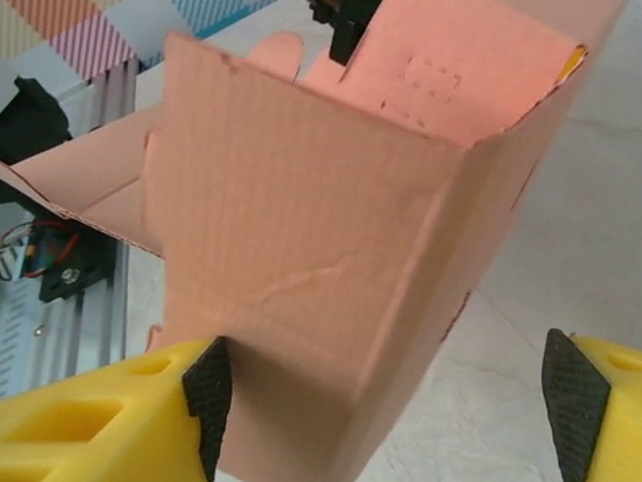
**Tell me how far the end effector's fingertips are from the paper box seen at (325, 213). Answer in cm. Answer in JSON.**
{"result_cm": 3.5}

